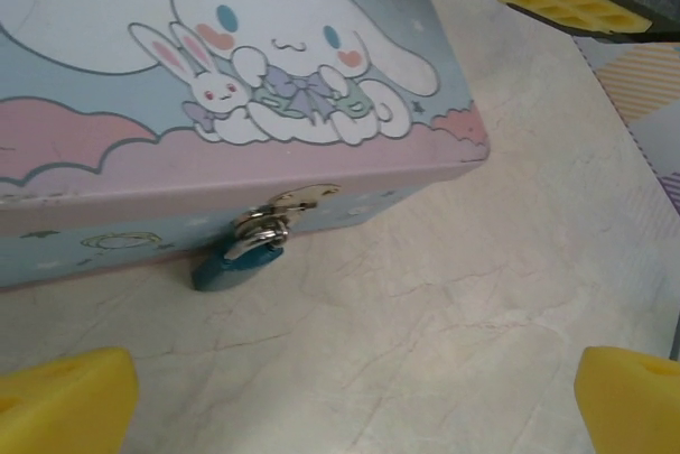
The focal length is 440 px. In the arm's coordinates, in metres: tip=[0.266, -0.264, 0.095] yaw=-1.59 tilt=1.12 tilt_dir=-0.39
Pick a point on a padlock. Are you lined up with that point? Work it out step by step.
Padlock: pixel (254, 243)
Spot straight below the gripper: (217, 408)
Error right in the picture ≈ -0.011 m (measured in the arm's xy plane; from this camera angle, the point appears right of the landing spot)
Error up in the picture ≈ 0.042 m
Picture right, in the arm's axes = (cos(yaw), sin(yaw)) = (cos(-1.59), sin(-1.59)) = (-0.019, -1.000)
Picture up, in the arm's axes = (-sin(yaw), cos(yaw)) = (1.000, -0.019)
Move = error right × picture right + error up × picture up = -0.011 × (-0.019, -1.000) + 0.042 × (1.000, -0.019) = (0.042, 0.010) m
Target = tip + move = (0.266, -0.264) + (0.042, 0.010) = (0.308, -0.254) m
Distance to move = √(0.042² + 0.010²) = 0.043 m
Lined up (within 0.02 m)? 0.043 ≥ 0.02, so no
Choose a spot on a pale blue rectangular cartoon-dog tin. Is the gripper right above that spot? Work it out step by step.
Pale blue rectangular cartoon-dog tin: pixel (193, 80)
Spot straight below the gripper: (217, 408)
Error right in the picture ≈ -0.045 m
Error up in the picture ≈ 0.058 m
Picture right, in the arm's axes = (cos(yaw), sin(yaw)) = (cos(-1.59), sin(-1.59)) = (-0.019, -1.000)
Picture up, in the arm's axes = (-sin(yaw), cos(yaw)) = (1.000, -0.019)
Move = error right × picture right + error up × picture up = -0.045 × (-0.019, -1.000) + 0.058 × (1.000, -0.019) = (0.059, 0.044) m
Target = tip + move = (0.266, -0.264) + (0.059, 0.044) = (0.325, -0.220) m
Distance to move = √(0.059² + 0.044²) = 0.074 m
Lined up (within 0.02 m)? 0.074 ≥ 0.02, so no
